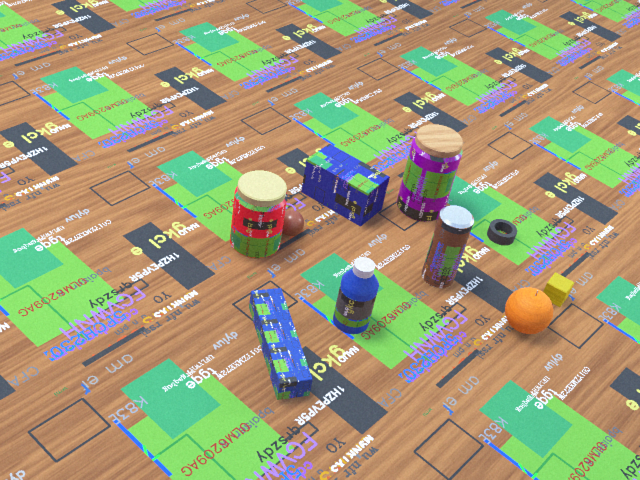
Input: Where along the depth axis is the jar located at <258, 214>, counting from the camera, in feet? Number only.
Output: 4.3
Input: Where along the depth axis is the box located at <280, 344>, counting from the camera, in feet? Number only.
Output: 3.9
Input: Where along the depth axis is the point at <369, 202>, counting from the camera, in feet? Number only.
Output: 4.7
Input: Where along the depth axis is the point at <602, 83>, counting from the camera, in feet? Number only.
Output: 6.5
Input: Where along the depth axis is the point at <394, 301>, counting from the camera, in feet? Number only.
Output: 4.4
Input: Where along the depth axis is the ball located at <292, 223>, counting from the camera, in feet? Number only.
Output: 4.6
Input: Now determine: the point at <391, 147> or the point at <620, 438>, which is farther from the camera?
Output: point at <391, 147>
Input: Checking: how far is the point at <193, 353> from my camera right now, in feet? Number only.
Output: 3.9
